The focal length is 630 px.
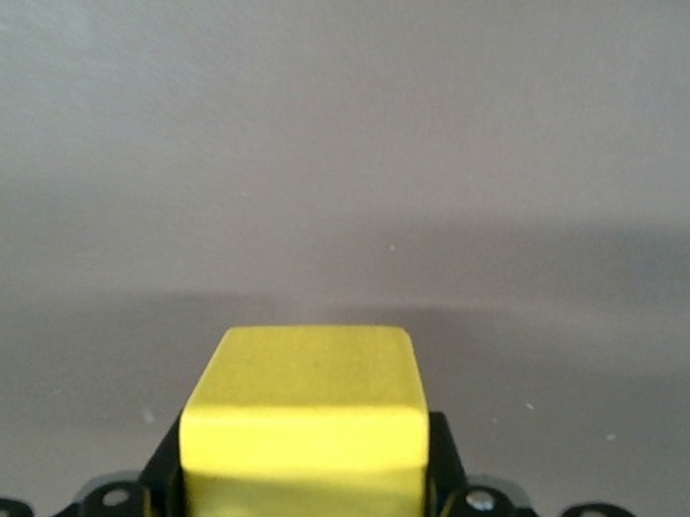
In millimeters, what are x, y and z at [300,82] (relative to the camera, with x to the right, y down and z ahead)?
(-17, -68, 238)

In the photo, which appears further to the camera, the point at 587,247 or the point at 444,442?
the point at 587,247

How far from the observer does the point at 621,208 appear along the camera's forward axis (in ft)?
0.81

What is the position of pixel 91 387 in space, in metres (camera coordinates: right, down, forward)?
(-0.107, 0.054, 0.268)

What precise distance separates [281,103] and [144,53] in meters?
0.06

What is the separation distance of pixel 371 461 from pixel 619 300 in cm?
16.5

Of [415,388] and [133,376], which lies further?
[133,376]

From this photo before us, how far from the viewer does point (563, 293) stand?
25.4 centimetres

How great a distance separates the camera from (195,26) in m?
0.23

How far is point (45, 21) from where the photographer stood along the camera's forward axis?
0.24m

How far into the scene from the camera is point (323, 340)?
0.17 m

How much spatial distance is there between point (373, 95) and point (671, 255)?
0.14m

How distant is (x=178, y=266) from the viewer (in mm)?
256

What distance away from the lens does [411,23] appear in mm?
232

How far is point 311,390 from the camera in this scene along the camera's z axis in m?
0.14

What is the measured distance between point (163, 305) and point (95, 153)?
67 millimetres

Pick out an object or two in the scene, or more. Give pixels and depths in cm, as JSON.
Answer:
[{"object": "yellow block", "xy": [307, 450], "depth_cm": 12.9}]

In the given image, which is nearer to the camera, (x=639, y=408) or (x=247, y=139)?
(x=247, y=139)
